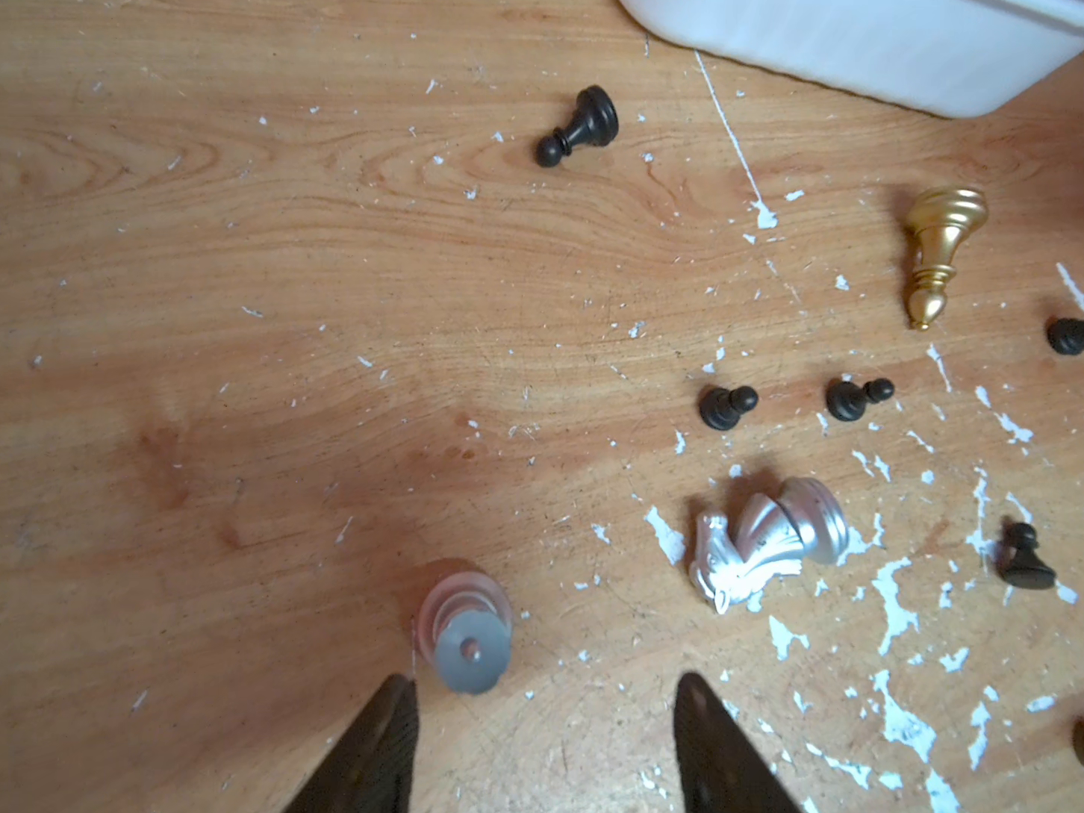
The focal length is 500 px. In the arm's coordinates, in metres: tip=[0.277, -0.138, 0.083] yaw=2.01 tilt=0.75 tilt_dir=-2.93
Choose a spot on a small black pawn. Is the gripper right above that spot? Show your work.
Small black pawn: pixel (596, 119)
Going straight down, the gripper lands at: (521, 671)
Error right in the image ≈ 0.033 m
Error up in the image ≈ 0.178 m
Image right, in the arm's axes = (cos(yaw), sin(yaw)) = (cos(2.01), sin(2.01)) = (-0.425, 0.905)
Image up, in the arm's axes = (-sin(yaw), cos(yaw)) = (-0.905, -0.425)
Move = error right × image right + error up × image up = 0.033 × (-0.425, 0.905) + 0.178 × (-0.905, -0.425) = (-0.175, -0.046) m
New position = tip + move = (0.277, -0.138) + (-0.175, -0.046) = (0.102, -0.184) m
Length of the move = √((-0.175)² + (-0.046)²) = 0.181 m
Lined up (within 0.02 m)? 0.181 ≥ 0.02, so no
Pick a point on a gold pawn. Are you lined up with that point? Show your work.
Gold pawn: pixel (949, 213)
Going straight down, the gripper lands at: (521, 671)
Error right in the image ≈ 0.187 m
Error up in the image ≈ 0.156 m
Image right, in the arm's axes = (cos(yaw), sin(yaw)) = (cos(2.01), sin(2.01)) = (-0.425, 0.905)
Image up, in the arm's axes = (-sin(yaw), cos(yaw)) = (-0.905, -0.425)
Move = error right × image right + error up × image up = 0.187 × (-0.425, 0.905) + 0.156 × (-0.905, -0.425) = (-0.221, 0.103) m
New position = tip + move = (0.277, -0.138) + (-0.221, 0.103) = (0.056, -0.035) m
Length of the move = √((-0.221)² + 0.103²) = 0.244 m
Lined up (within 0.02 m)? 0.244 ≥ 0.02, so no
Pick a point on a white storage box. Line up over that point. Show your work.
White storage box: pixel (944, 48)
Going straight down, the gripper lands at: (521, 671)
Error right in the image ≈ 0.182 m
Error up in the image ≈ 0.220 m
Image right, in the arm's axes = (cos(yaw), sin(yaw)) = (cos(2.01), sin(2.01)) = (-0.425, 0.905)
Image up, in the arm's axes = (-sin(yaw), cos(yaw)) = (-0.905, -0.425)
Move = error right × image right + error up × image up = 0.182 × (-0.425, 0.905) + 0.220 × (-0.905, -0.425) = (-0.276, 0.071) m
New position = tip + move = (0.277, -0.138) + (-0.276, 0.071) = (0.001, -0.067) m
Length of the move = √((-0.276)² + 0.071²) = 0.285 m
Lined up before the move (within 0.02 m)? 0.285 ≥ 0.02, so no
